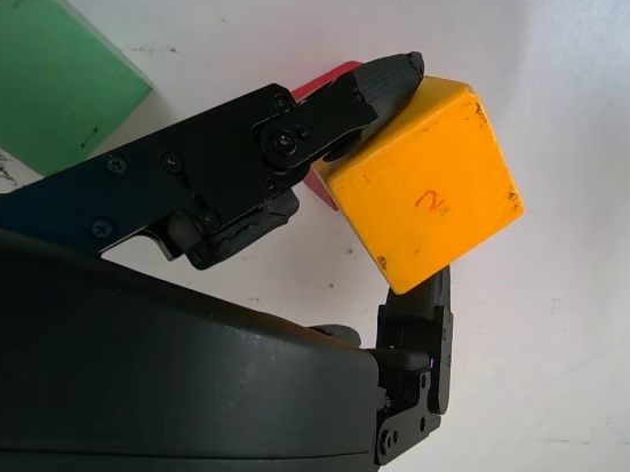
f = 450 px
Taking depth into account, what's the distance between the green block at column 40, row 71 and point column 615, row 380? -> 57.4 centimetres
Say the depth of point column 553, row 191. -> 31.8 centimetres
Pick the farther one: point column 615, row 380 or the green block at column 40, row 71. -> Point column 615, row 380
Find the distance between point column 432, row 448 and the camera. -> 40.0 centimetres
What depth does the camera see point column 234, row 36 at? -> 20.6 centimetres
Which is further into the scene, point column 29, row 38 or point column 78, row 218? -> Point column 29, row 38
